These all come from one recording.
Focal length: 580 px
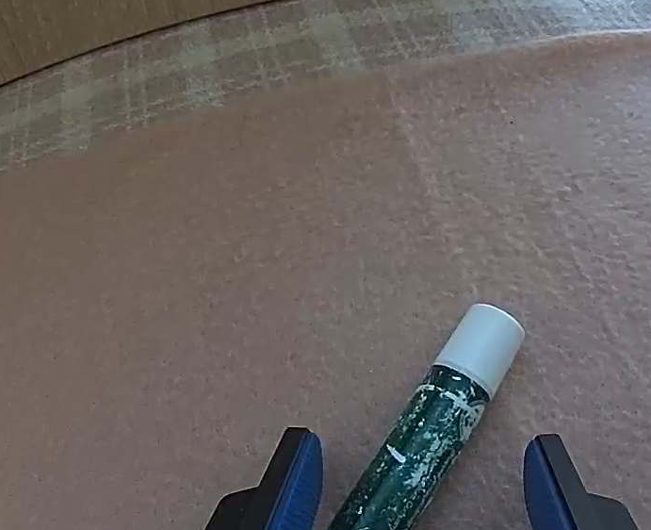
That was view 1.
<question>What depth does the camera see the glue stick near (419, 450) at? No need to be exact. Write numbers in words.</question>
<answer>Eleven centimetres</answer>
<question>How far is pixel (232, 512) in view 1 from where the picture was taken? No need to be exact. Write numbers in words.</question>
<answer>Nine centimetres</answer>
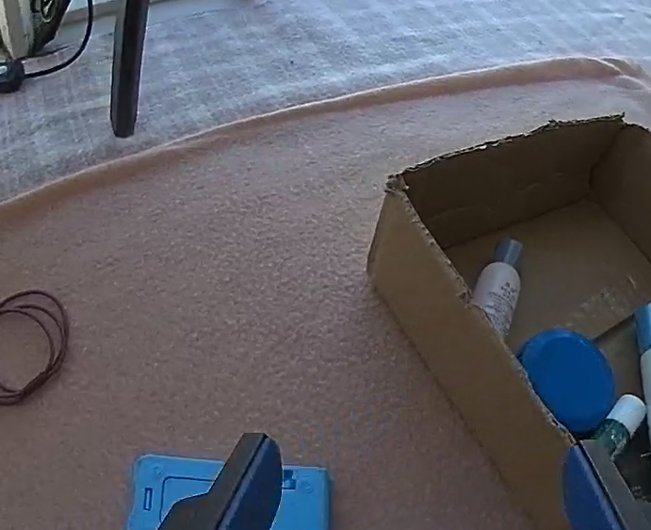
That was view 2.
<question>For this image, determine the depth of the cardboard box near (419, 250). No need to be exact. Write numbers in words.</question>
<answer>Twenty-two centimetres</answer>
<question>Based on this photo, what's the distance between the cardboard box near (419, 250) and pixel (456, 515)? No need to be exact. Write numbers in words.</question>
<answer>Eleven centimetres</answer>
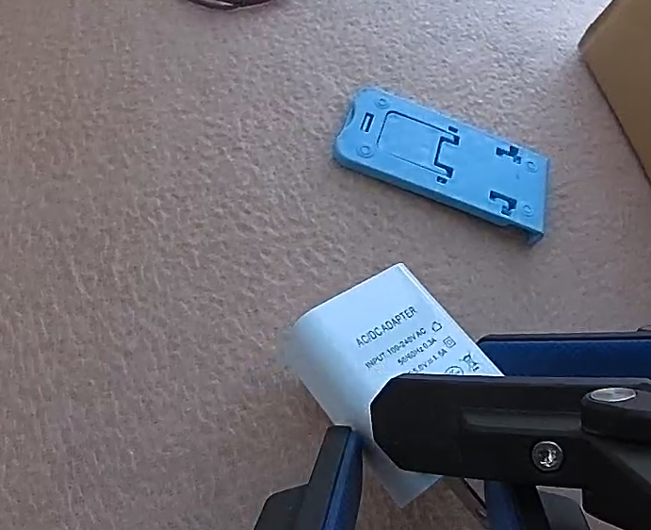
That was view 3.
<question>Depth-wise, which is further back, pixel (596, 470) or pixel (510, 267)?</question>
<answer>Pixel (510, 267)</answer>
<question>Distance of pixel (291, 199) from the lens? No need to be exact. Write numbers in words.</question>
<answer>Eighteen centimetres</answer>
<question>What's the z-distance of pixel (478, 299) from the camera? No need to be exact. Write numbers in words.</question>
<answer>Eighteen centimetres</answer>
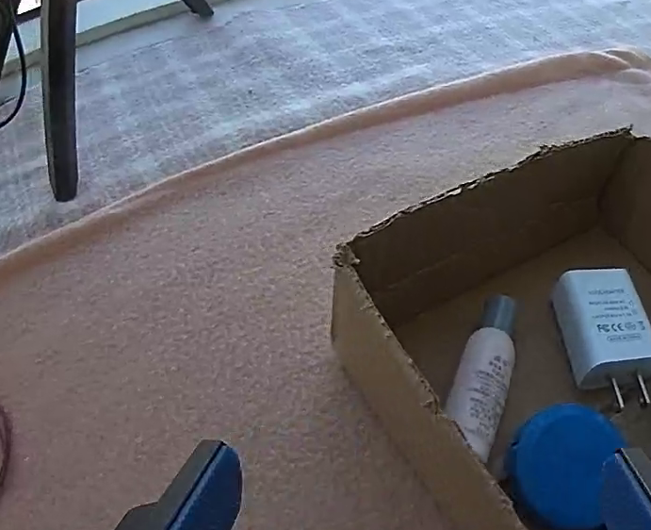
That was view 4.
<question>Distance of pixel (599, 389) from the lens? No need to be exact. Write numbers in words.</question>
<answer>Twenty-two centimetres</answer>
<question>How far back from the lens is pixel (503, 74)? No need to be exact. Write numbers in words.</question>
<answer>Thirty-five centimetres</answer>
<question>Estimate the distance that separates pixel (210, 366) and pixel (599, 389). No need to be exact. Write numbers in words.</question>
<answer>Sixteen centimetres</answer>
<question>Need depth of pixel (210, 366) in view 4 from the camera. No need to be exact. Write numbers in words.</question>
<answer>Twenty-three centimetres</answer>
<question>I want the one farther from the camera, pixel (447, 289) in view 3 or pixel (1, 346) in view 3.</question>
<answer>Pixel (447, 289) in view 3</answer>
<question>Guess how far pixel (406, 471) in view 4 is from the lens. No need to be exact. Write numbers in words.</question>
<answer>Twenty-one centimetres</answer>
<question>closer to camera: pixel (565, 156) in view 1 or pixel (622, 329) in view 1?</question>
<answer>Pixel (622, 329) in view 1</answer>
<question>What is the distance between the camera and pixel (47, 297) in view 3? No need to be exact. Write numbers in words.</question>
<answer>Fourteen centimetres</answer>
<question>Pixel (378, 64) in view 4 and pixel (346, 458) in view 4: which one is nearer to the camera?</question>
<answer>Pixel (346, 458) in view 4</answer>
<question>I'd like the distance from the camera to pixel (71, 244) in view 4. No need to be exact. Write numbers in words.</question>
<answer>Twenty-seven centimetres</answer>
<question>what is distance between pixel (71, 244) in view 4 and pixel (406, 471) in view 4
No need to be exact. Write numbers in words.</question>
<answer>Nineteen centimetres</answer>
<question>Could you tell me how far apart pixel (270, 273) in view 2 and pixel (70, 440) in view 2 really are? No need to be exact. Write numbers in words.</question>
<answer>Twelve centimetres</answer>
